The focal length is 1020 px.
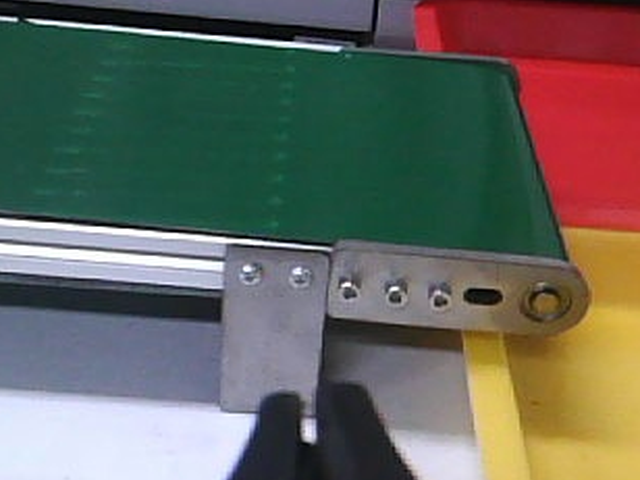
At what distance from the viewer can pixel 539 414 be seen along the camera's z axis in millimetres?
361

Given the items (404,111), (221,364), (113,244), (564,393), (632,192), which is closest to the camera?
(113,244)

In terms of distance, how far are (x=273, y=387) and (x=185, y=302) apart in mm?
68

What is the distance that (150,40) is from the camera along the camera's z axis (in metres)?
0.44

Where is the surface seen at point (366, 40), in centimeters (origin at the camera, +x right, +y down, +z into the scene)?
(2.9, -12.5, 63.6)

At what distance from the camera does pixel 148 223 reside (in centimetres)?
32.2

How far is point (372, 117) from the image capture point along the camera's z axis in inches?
15.57

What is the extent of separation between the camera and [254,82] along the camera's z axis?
41.3cm

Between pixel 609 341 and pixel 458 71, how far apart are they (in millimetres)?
128

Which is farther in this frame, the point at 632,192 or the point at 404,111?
the point at 632,192

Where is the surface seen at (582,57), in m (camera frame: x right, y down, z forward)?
(0.159, -0.111, 0.618)

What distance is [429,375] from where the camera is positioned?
377mm

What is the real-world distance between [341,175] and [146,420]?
10.7cm

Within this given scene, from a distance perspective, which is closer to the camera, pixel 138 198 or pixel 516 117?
pixel 138 198

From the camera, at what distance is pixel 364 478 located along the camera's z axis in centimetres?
9.2

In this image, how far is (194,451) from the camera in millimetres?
339

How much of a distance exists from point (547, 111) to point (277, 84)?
8.19 inches

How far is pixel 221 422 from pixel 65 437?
51 mm

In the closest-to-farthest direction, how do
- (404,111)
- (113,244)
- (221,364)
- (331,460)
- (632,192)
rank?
(331,460), (113,244), (221,364), (404,111), (632,192)

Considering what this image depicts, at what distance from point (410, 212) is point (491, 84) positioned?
4.47 inches

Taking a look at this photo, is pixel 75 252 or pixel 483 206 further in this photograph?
pixel 483 206

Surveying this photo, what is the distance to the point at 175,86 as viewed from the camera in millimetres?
404

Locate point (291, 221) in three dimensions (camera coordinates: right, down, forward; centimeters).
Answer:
(-0.9, -0.6, 32.9)
